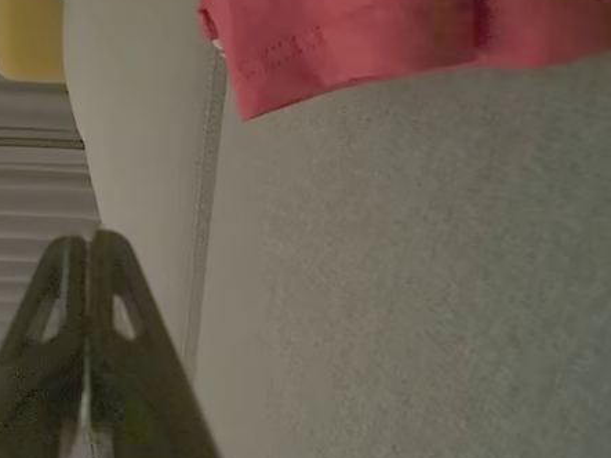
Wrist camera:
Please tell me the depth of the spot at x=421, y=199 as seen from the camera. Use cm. 21.9
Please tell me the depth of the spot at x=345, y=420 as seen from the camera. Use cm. 26.0
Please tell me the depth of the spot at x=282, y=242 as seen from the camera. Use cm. 31.1
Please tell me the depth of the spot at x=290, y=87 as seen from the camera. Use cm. 21.3
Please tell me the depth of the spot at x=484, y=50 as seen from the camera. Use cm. 16.5
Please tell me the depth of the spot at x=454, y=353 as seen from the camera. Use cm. 20.9
